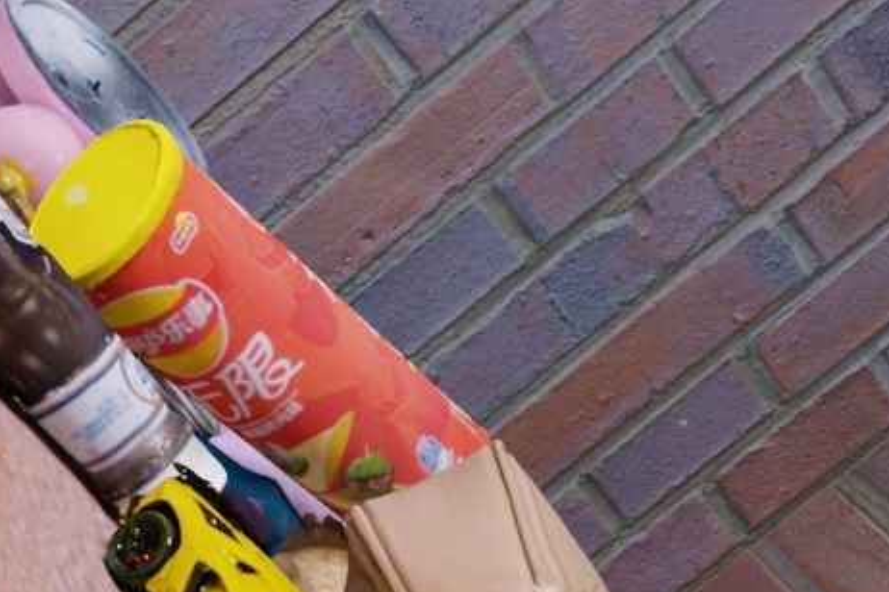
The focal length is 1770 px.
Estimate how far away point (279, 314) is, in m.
0.65
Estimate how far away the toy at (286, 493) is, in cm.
80.7
